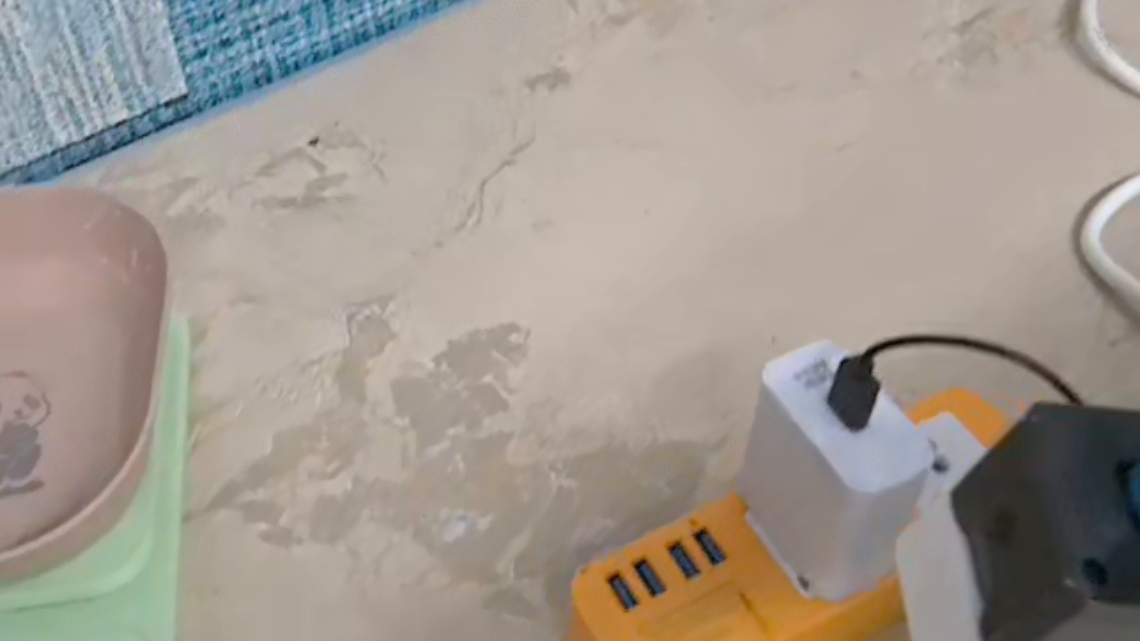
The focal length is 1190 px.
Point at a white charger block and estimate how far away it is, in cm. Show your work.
Location: (825, 482)
Edges: (761, 538), (895, 404)
Size in the image = sqrt((895 - 761)^2 + (538 - 404)^2) = 190 px
Real size ≈ 5.5 cm
Distance = focal length * real size / size in the image = 1190 * 5.5 / 190 = 34.4 cm
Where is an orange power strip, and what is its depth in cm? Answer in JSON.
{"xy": [694, 636], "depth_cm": 34.3}
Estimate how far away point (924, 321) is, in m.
0.456
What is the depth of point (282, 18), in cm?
57.1
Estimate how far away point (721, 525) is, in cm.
36.4
